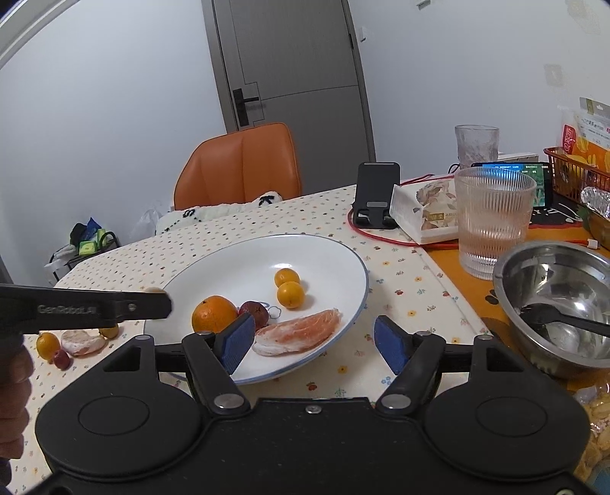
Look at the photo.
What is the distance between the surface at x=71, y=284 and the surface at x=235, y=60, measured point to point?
Approximately 152 centimeters.
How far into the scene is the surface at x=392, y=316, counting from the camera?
About 23 centimeters from the camera.
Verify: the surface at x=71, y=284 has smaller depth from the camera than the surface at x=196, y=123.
Yep.
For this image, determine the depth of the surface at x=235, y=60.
The surface at x=235, y=60 sits about 136 centimeters away.
